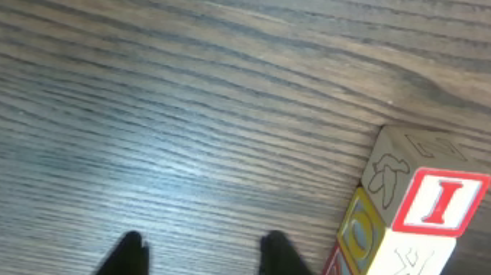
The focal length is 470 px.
How far apart sideways are the gripper tips and the pale block at (425, 183), and in what direction (cm)? Use signs: + is right. 8.2
How far does the arm still need to advance before the fingertips are even with the pale block at (425, 183) (cm)? 6.5
